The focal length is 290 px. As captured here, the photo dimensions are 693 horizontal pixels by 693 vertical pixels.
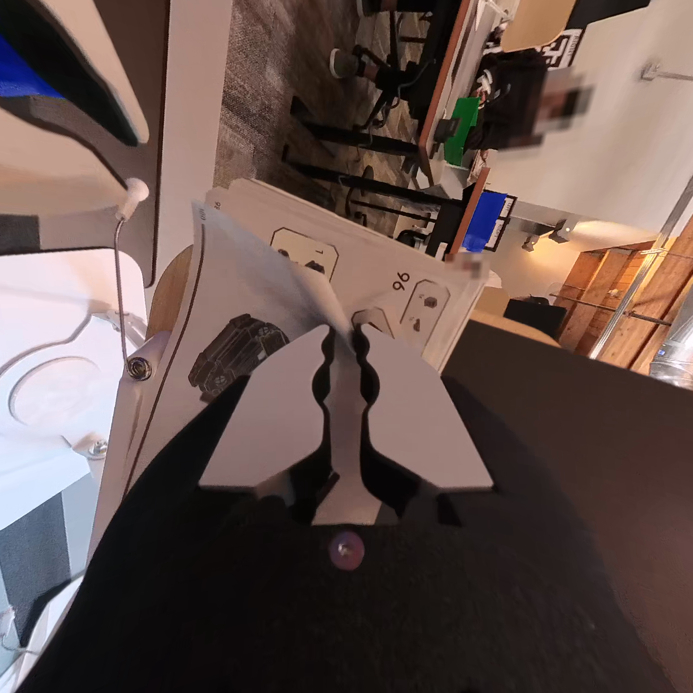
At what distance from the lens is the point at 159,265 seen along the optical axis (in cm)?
29.8

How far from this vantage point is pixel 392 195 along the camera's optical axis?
158.6 cm

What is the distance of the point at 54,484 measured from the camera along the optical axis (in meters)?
0.276

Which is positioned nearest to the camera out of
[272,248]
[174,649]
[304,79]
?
[174,649]

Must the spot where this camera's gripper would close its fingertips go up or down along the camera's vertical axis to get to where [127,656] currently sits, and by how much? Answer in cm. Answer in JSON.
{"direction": "down", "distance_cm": 5.0}

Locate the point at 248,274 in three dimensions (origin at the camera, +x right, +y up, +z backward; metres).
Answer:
(-0.044, 0.033, -0.132)

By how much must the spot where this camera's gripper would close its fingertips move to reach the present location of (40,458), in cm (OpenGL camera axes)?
(-27.0, -10.8, -11.3)

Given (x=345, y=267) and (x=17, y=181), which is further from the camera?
(x=345, y=267)

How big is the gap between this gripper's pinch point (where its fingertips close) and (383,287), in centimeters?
2.8

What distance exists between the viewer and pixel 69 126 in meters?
0.202

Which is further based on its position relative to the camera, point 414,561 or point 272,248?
point 272,248

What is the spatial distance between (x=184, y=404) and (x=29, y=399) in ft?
0.623

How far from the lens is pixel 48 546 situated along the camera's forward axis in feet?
0.975

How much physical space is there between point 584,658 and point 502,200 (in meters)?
1.563

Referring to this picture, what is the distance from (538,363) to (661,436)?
0.071 m

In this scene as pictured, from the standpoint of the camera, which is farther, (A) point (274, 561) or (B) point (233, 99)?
(B) point (233, 99)

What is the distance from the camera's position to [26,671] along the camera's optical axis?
0.306m

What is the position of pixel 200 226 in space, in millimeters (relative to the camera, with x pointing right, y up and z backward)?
(-65, 54, -130)

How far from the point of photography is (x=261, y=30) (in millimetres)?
1105

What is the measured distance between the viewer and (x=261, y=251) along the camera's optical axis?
12.6 centimetres

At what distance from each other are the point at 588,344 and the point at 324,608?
609.8cm

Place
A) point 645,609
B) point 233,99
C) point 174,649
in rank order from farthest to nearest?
point 233,99
point 645,609
point 174,649

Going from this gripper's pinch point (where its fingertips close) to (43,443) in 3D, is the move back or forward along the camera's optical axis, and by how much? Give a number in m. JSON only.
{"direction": "forward", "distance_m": 0.110}

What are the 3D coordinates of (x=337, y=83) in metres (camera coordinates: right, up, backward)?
(-0.051, 1.507, -1.669)

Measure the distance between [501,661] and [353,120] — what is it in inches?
99.25

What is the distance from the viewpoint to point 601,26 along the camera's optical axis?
9.822 ft
